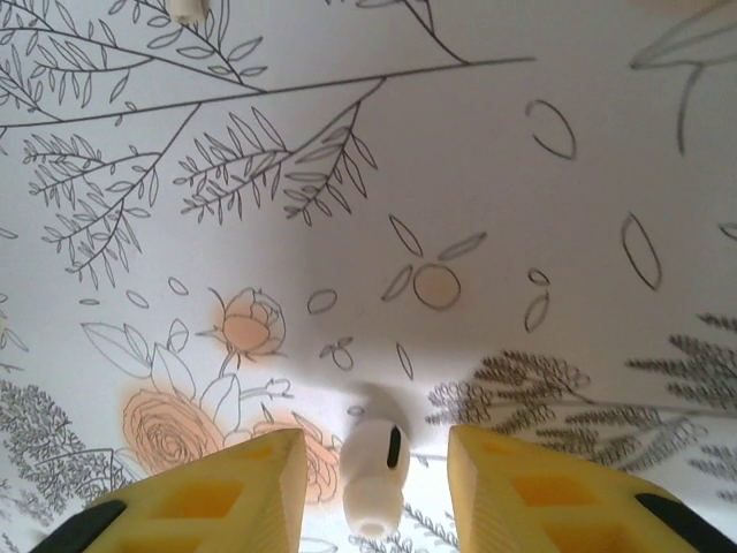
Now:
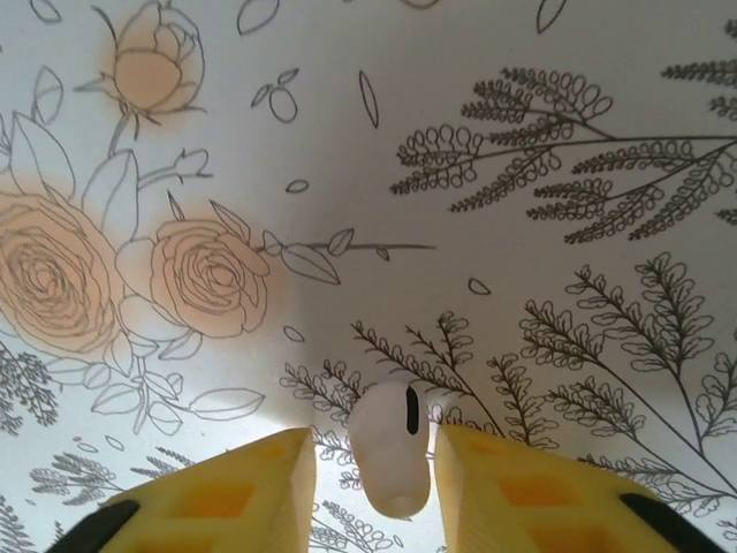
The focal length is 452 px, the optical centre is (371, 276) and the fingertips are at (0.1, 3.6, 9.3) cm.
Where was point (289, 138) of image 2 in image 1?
[348, 379]
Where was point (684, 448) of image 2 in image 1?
out of view
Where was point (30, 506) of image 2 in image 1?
out of view
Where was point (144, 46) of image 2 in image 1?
[243, 314]
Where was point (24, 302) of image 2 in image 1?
[158, 461]
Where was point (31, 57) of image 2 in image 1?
[168, 312]
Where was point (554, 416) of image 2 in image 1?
out of view
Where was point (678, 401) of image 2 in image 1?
out of view
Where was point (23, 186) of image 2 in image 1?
[159, 387]
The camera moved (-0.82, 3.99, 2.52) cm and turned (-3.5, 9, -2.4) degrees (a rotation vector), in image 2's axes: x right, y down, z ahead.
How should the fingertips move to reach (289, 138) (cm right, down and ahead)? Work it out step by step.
In image 1: (348, 379)
Lens distortion: small
With the camera's turn undone = (348, 379) rotated by (3.5, -9, 2.4) degrees = (273, 350)
Shift in y = 350 - 138 = 212 px
Pixels from centre = 350 - 276 = 74 px
Depth = (focal length * move down - pixels from centre * move ahead) / shift = (452 * 3.99 - 74 * 2.52) / 212 = (1803.48 - 186.48) / 212 = 1617 / 212 = 7.6 cm
Right of the camera = (x - centre x) * depth / focal length = (289 - 371) * 7.6 / 452 = -1.4 cm
Down from the camera = (y - centre y) * depth / focal length = (138 - 276) * 7.6 / 452 = -2.3 cm
From the fingertips = (right, down, depth) - fingertips = (-1.4, -2.3, 7.6) - (0.1, 3.6, 9.3) = (-1.5, -5.9, -1.7) cm
Between the fingers? no
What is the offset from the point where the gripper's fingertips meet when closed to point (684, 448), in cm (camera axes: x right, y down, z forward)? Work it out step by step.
In image 1: out of view, so can't triangulate
Estimated depth ≈ 8.1 cm
Right of the camera = (x - centre x) * depth / focal length = (684 - 371) * 8.1 / 452 = 5.6 cm
Down from the camera = (y - centre y) * depth / focal length = (448 - 276) * 8.1 / 452 = 3.1 cm
From the fingertips = (right, down, depth) - fingertips = (5.6, 3.1, 8.1) - (0.1, 3.6, 9.3) = (5.5, -0.5, -1.2) cm
Between the fingers? no
